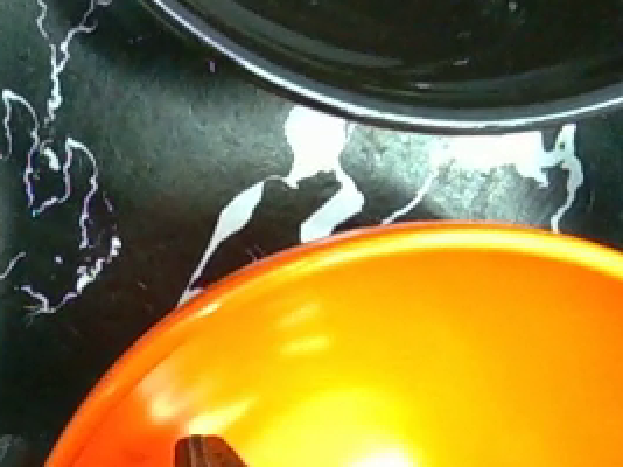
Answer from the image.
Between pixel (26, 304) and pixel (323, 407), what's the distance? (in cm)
5.6
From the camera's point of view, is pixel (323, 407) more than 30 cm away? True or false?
false
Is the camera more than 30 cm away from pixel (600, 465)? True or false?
false
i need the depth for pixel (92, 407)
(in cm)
10.9
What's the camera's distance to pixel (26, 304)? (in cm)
15.9
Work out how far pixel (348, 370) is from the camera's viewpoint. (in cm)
15.1
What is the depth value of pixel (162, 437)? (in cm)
14.0
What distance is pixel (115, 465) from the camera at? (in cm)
13.3
